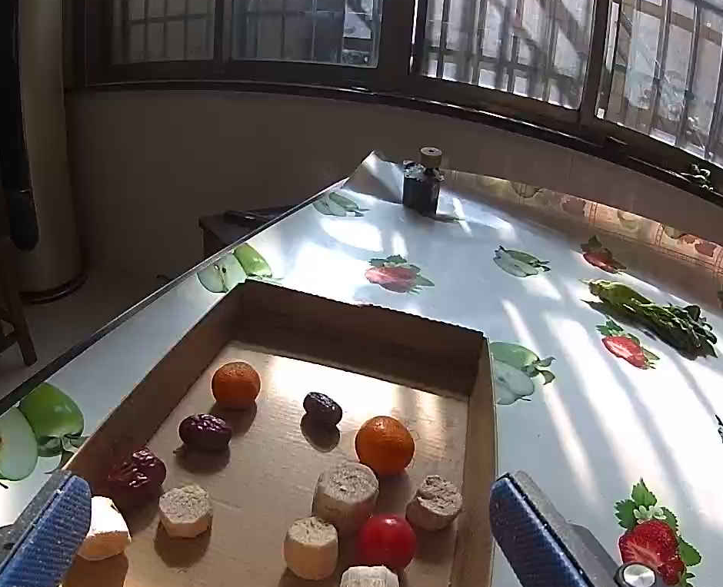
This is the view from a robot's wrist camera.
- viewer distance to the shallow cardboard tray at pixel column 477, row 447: 27.2cm
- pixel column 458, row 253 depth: 58.0cm
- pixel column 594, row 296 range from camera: 53.7cm
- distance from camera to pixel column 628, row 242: 66.8cm
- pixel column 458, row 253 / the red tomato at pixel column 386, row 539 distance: 43.2cm
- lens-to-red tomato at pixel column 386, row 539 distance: 19.3cm
